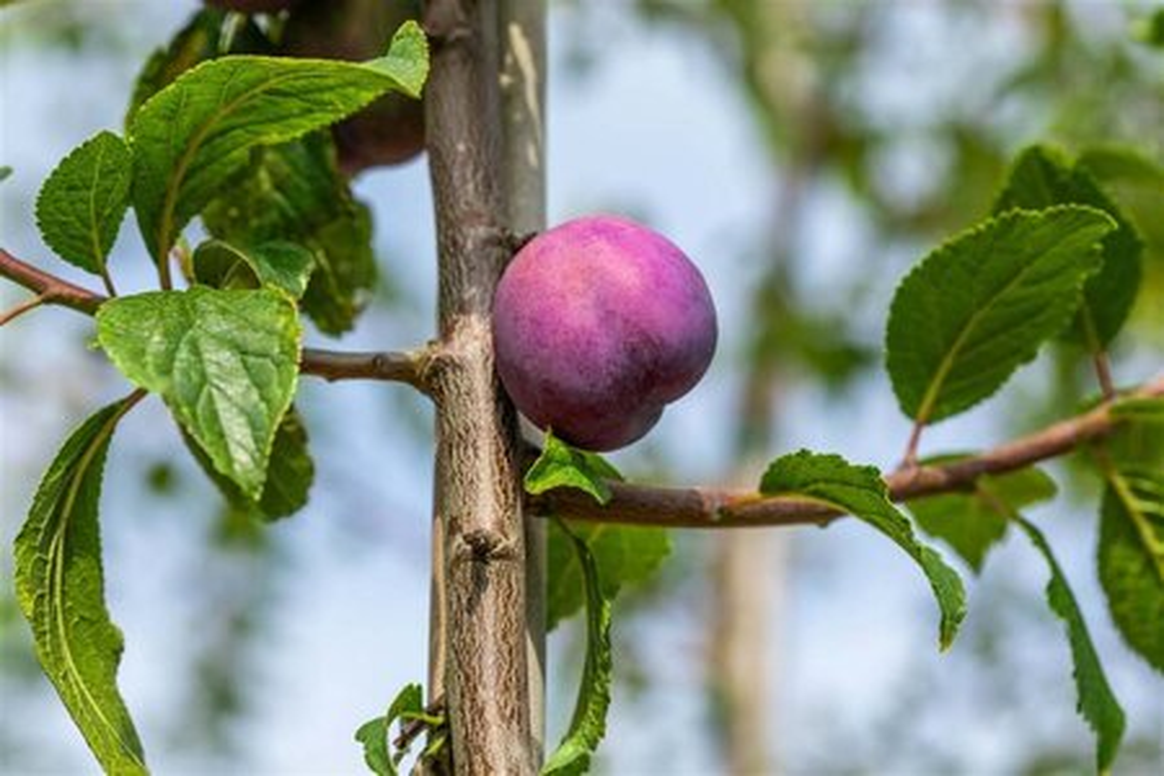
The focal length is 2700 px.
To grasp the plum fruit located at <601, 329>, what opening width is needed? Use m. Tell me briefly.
Somewhere near 0.046 m.
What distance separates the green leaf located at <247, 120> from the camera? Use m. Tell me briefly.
Somewhere near 0.566 m.
